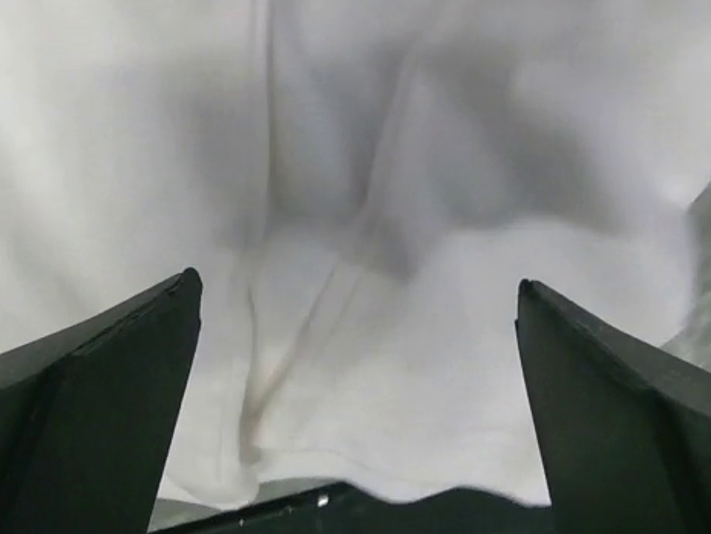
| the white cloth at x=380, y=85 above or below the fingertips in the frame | above |
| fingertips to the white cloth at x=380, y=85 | 0.055 m |
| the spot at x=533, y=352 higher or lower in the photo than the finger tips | lower |
